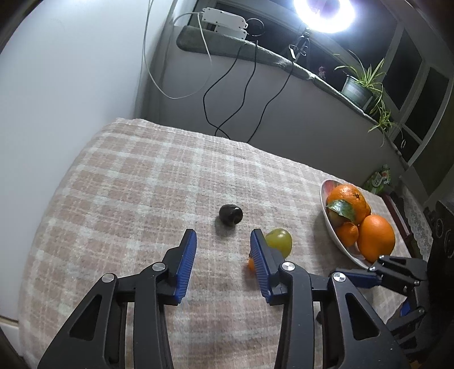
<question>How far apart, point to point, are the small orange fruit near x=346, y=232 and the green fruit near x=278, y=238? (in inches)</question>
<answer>approx. 4.6 in</answer>
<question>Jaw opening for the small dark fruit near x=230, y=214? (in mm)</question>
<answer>approx. 25 mm</answer>
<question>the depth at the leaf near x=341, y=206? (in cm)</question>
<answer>approx. 20.3 cm</answer>
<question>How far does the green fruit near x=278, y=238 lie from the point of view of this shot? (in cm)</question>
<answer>approx. 16.5 cm</answer>
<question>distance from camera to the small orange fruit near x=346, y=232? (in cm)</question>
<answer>approx. 19.1 cm</answer>
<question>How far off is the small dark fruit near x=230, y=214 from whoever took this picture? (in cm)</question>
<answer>approx. 17.5 cm</answer>
